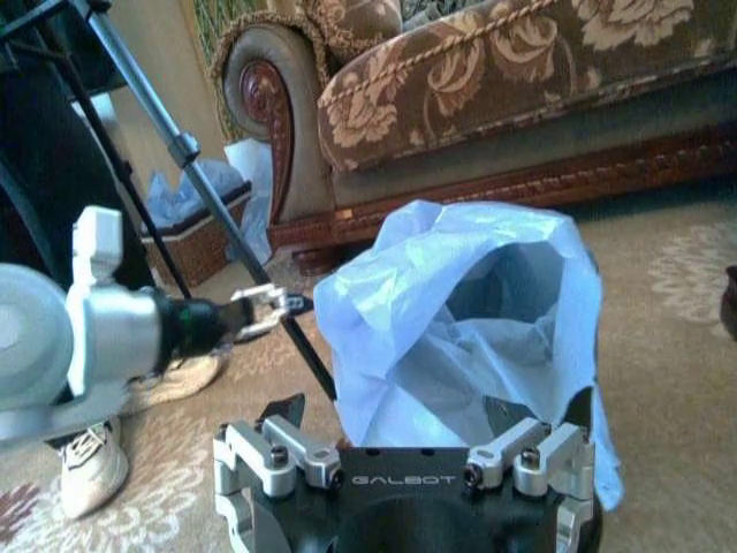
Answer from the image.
Range to the spot at pixel column 152, row 460?
Answer:
That's 78.7 centimeters.
Give me the depth of the spot at pixel column 62, row 105.
Answer:
About 75.2 centimeters.
Which is at a greater distance from the camera, the spot at pixel column 73, row 84 or the spot at pixel column 126, row 123?
Answer:
The spot at pixel column 126, row 123 is the farther one.
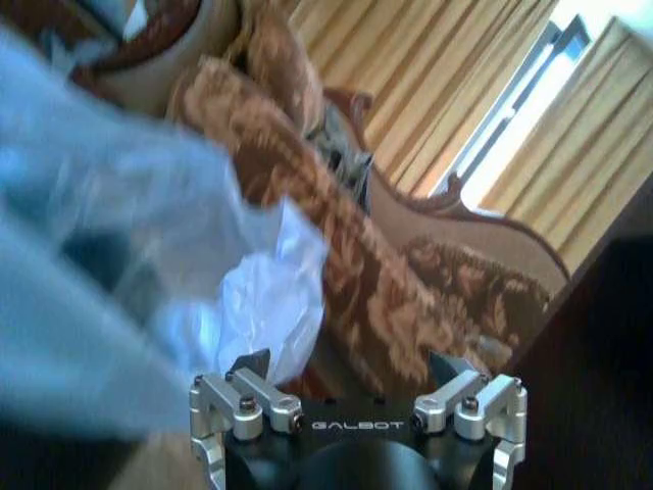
Range to the spot at pixel column 628, row 291?
Answer:
That's 42.3 centimeters.
Give me the depth of the spot at pixel column 500, row 278.
Answer:
About 138.4 centimeters.
Which is at a greater distance from the camera, the spot at pixel column 181, row 101 or the spot at pixel column 451, row 197?
Answer:
The spot at pixel column 451, row 197 is the farther one.
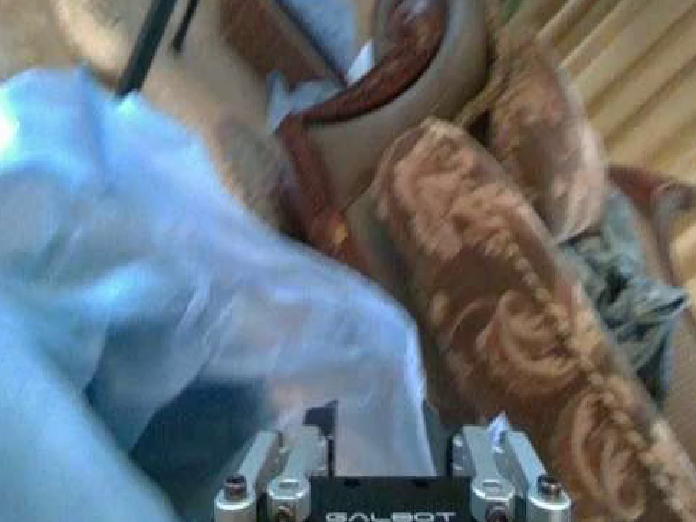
Range to the spot at pixel column 424, row 233?
Answer:
That's 81.4 centimeters.
Give me the depth of the spot at pixel column 613, row 446.
Answer:
About 61.2 centimeters.
Which is at a greater distance from the camera, the spot at pixel column 309, row 212 or the spot at pixel column 619, row 193?
Answer:
The spot at pixel column 619, row 193 is the farther one.
